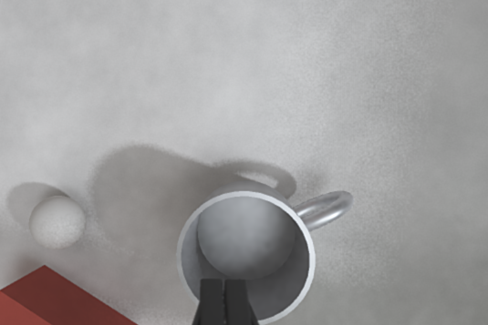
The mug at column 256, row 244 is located nineteen centimetres from the end effector's fingertips.
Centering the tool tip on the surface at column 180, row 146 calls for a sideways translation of two centimetres to the left.
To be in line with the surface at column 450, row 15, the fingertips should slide seventeen centimetres to the right.
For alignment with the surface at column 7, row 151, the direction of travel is left.
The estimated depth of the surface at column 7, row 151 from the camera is thirty-three centimetres.
